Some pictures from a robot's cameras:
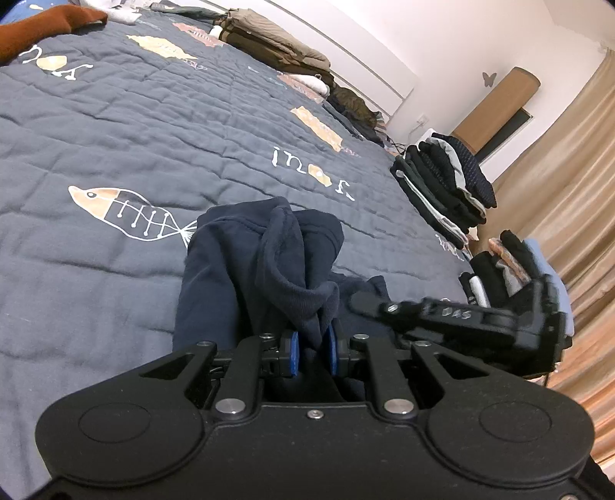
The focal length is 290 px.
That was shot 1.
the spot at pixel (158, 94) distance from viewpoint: 0.354 m
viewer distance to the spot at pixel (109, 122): 0.248 m
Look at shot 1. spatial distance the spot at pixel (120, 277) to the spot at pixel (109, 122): 0.217 m
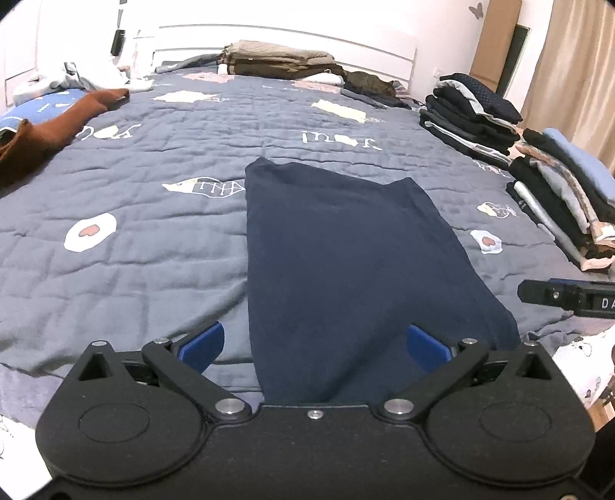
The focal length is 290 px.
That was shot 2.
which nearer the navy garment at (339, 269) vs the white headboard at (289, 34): the navy garment
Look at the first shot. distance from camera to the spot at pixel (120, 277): 0.167 m
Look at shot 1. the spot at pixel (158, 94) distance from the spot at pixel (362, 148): 0.801 m
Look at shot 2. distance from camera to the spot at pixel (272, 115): 0.684 m
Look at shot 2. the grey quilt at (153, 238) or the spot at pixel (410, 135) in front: the grey quilt at (153, 238)
